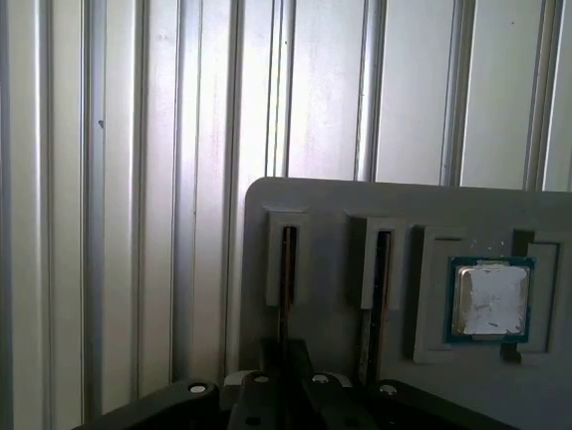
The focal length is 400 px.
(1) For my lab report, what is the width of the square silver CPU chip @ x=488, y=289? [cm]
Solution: 3.4 centimetres.
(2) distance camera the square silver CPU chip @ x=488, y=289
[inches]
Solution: 6.3 inches.
